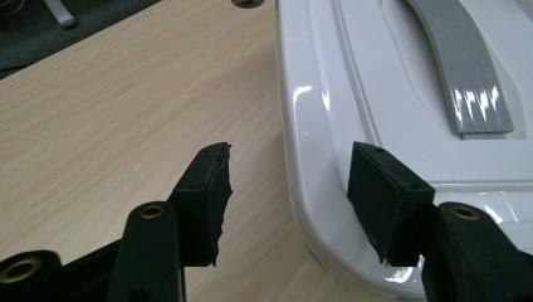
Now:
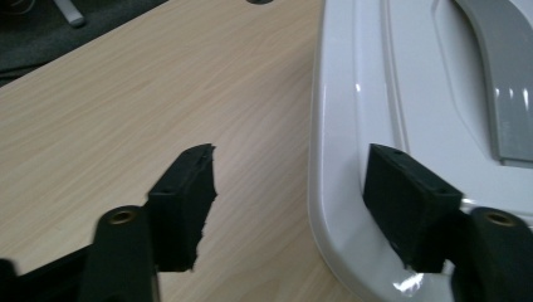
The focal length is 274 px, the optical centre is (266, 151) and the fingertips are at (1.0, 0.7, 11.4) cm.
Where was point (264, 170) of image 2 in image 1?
[248, 175]
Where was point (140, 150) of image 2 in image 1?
[123, 154]
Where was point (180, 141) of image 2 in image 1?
[164, 145]
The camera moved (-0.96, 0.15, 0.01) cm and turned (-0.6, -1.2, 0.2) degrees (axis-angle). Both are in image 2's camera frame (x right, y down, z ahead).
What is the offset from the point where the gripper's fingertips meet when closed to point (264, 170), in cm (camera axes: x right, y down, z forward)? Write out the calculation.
In image 1: (248, 175)
Lens distortion: small
With the camera's turn undone = (248, 175) rotated by (0.6, 1.2, -0.2) degrees = (254, 172)
Shift in x = 254 − 264 = -10 px
Pixels from centre = 254 − 266 = -12 px
Depth = (focal length × move right − pixels from centre × move ahead) ÷ shift = (274 × (-0.96) − (-12) × 0.01) ÷ (-10) = (-263.04 − (-0.12)) ÷ (-10) = -262.92 ÷ (-10) = 26.3 cm
Right of the camera = (x − centre x) × depth ÷ focal length = (264 − 266) × 26.3 ÷ 274 = -0.2 cm
Down from the camera = (y − centre y) × depth ÷ focal length = (170 − 151) × 26.3 ÷ 274 = 1.8 cm
Offset = (right, down, depth) − fingertips = (-0.2, 1.8, 26.3) − (1.0, 0.7, 11.4) = (-1.2, 1.1, 14.9) cm
If I closed now, would that point be between the fingertips? no
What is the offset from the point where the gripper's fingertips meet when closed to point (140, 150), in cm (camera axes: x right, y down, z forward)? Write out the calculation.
In image 1: (123, 154)
Lens distortion: small
With the camera's turn undone = (123, 154) rotated by (0.6, 1.2, -0.2) degrees = (130, 152)
Shift in x = 130 − 140 = -10 px
Pixels from centre = 130 − 266 = -136 px
Depth = (focal length × move right − pixels from centre × move ahead) ÷ shift = (274 × (-0.96) − (-136) × 0.01) ÷ (-10) = (-263.04 − (-1.36)) ÷ (-10) = -261.68 ÷ (-10) = 26.2 cm
Right of the camera ≈ -12.2 cm
Down from the camera ≈ -0.1 cm
Offset = (right, down, depth) − fingertips = (-12.2, -0.1, 26.2) − (1.0, 0.7, 11.4) = (-13.2, -0.8, 14.8) cm
If I closed now, would that point be between the fingertips? no
